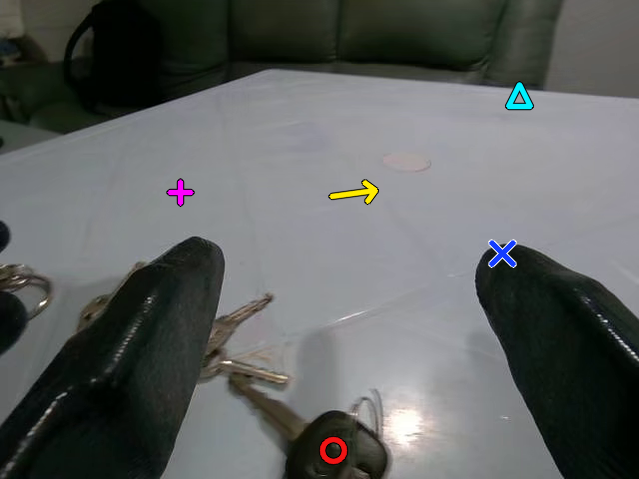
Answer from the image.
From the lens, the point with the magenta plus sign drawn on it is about 0.37 m away.
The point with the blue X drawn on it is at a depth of 0.10 m.
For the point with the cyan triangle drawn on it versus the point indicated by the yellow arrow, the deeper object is the point with the cyan triangle drawn on it.
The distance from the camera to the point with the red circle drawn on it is 0.16 m.
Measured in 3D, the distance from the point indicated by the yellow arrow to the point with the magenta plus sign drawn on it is 0.18 m.
